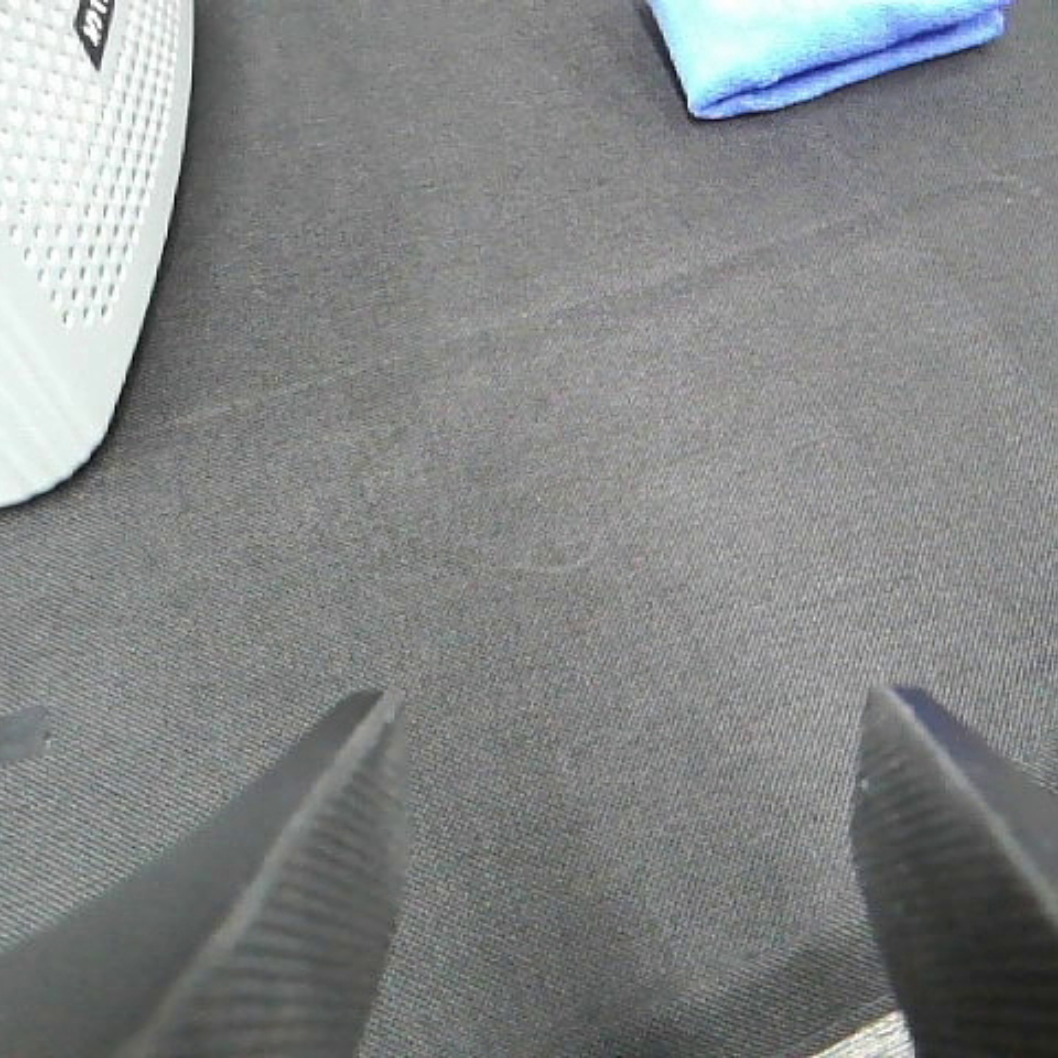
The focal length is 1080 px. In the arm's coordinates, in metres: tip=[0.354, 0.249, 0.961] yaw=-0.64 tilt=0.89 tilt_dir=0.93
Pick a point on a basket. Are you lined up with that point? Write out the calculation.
Basket: at (38, 243)
Going straight down, the gripper lands at: (603, 982)
Offset right in the image ≈ -0.185 m
Offset up in the image ≈ 0.209 m
Image right, in the arm's axes = (cos(yaw), sin(yaw)) = (cos(-0.64), sin(-0.64)) = (0.802, -0.597)
Image up, in the arm's axes = (-sin(yaw), cos(yaw)) = (0.597, 0.802)
Move = offset right × image right + offset up × image up = -0.185 × (0.802, -0.597) + 0.209 × (0.597, 0.802) = (-0.024, 0.278) m
New position = tip + move = (0.354, 0.249) + (-0.024, 0.278) = (0.330, 0.527) m
Distance to move = √((-0.024)² + 0.278²) = 0.279 m
Lined up (within 0.02 m)? 0.279 ≥ 0.02, so no
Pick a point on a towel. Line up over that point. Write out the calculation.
Towel: at (823, 51)
Going straight down, the gripper lands at: (603, 982)
Offset right in the image ≈ 0.093 m
Offset up in the image ≈ 0.384 m
Image right, in the arm's axes = (cos(yaw), sin(yaw)) = (cos(-0.64), sin(-0.64)) = (0.802, -0.597)
Image up, in the arm's axes = (-sin(yaw), cos(yaw)) = (0.597, 0.802)
Move = offset right × image right + offset up × image up = 0.093 × (0.802, -0.597) + 0.384 × (0.597, 0.802) = (0.304, 0.252) m
New position = tip + move = (0.354, 0.249) + (0.304, 0.252) = (0.658, 0.501) m
Distance to move = √(0.304² + 0.252²) = 0.395 m
Already lined up (within 0.02 m)? 0.395 ≥ 0.02, so no
